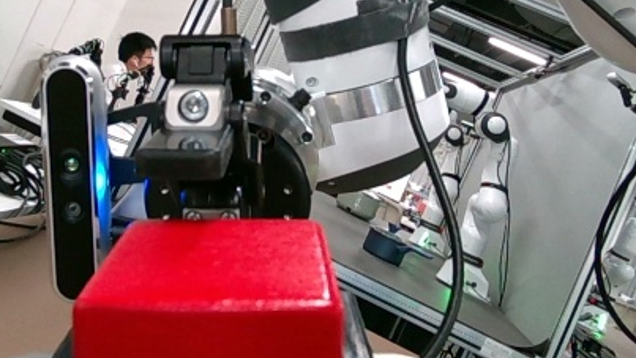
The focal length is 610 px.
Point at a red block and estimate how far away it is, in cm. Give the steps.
Location: (209, 322)
Edge pixels: (74, 342), (341, 342)
Span in the image = 341 − 74 = 267 px
Actual span ≈ 4.9 cm
Distance from the camera = focal length × actual span / span in the image = 610 × 4.9 / 267 = 11.2 cm
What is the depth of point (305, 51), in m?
0.442
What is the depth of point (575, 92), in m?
2.456
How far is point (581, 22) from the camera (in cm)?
47.8
